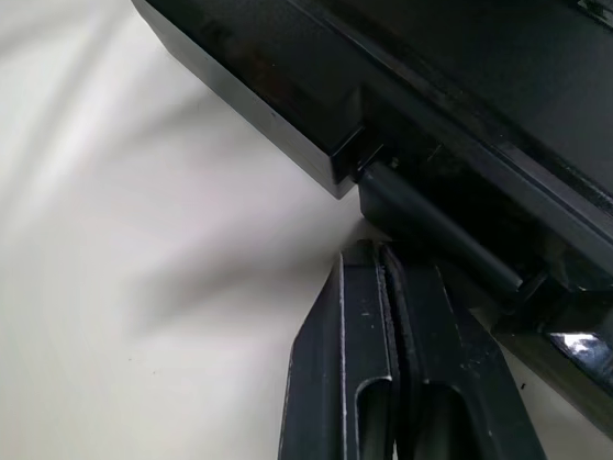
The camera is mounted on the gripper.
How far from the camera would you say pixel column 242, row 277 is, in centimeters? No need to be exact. 11 cm
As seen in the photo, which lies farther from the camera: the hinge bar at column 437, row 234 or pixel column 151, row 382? pixel column 151, row 382
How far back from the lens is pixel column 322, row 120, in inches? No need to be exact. 3 in
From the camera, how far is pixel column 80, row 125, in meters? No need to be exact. 0.13 m
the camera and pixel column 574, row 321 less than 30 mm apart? no
